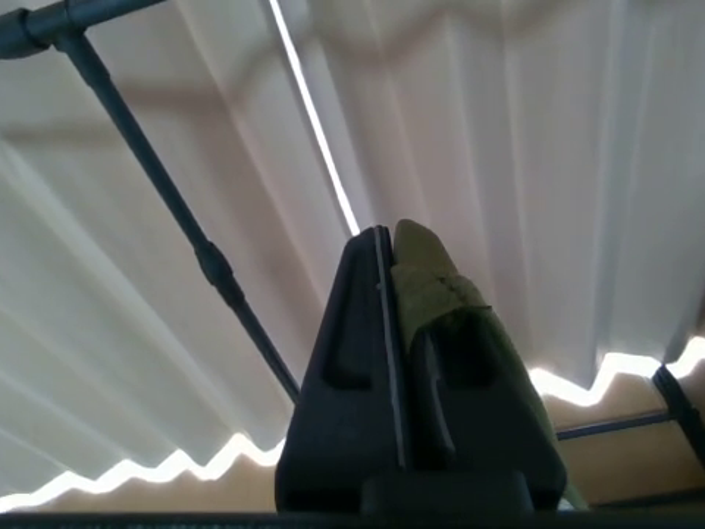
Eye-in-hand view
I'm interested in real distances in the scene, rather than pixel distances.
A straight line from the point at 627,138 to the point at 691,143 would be 12.0 cm long.
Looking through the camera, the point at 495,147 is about 74.7 cm away.
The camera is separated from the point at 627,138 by 74.3 cm.
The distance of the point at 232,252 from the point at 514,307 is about 58.4 cm.
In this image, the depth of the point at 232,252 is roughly 85.0 cm.
